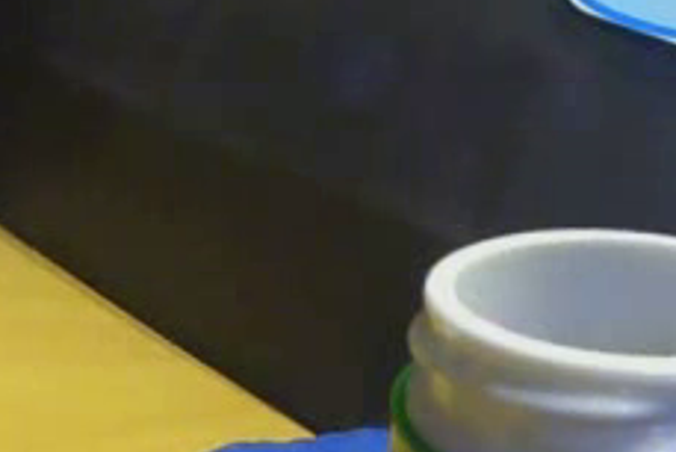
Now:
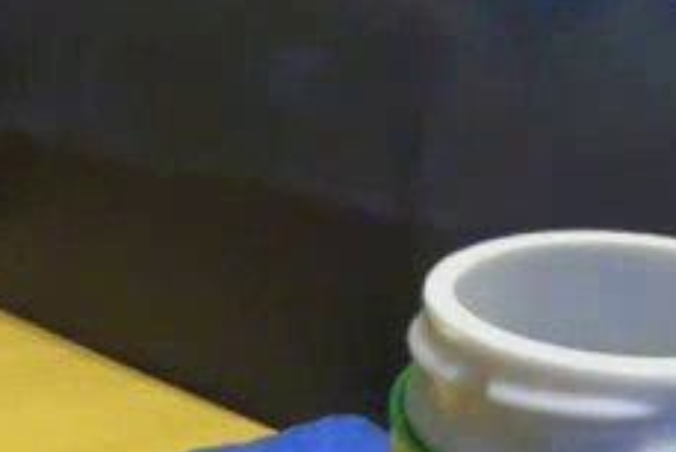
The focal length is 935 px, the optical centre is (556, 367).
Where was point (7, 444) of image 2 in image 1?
[47, 407]
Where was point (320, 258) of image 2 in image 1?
[387, 273]
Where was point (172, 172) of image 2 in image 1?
[255, 164]
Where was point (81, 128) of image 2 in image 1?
[171, 103]
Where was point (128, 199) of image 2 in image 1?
[205, 182]
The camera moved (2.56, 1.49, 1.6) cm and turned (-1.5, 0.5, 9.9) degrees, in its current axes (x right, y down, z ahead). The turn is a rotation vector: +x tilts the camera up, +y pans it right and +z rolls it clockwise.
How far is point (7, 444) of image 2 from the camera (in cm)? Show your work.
Same point in image 1: (47, 407)
Lens distortion: too large to triangulate
Depth by eye ≈ 51.2 cm
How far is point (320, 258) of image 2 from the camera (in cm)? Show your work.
Same point in image 1: (387, 273)
Lens distortion: too large to triangulate
Depth by eye ≈ 61.8 cm
